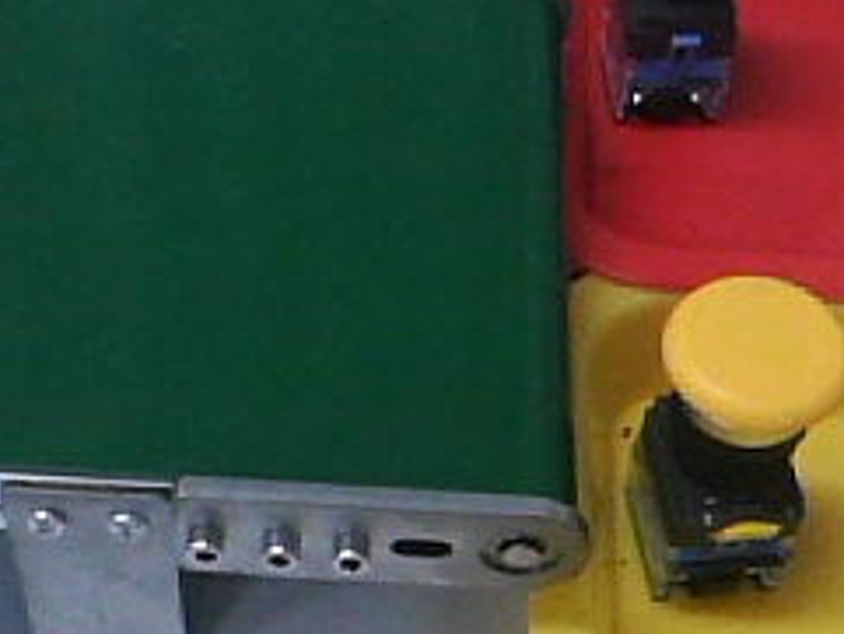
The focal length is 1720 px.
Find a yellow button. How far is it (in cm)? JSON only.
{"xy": [758, 359], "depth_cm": 34.1}
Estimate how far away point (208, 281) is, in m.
0.358
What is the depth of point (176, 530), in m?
0.336
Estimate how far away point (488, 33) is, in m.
0.405
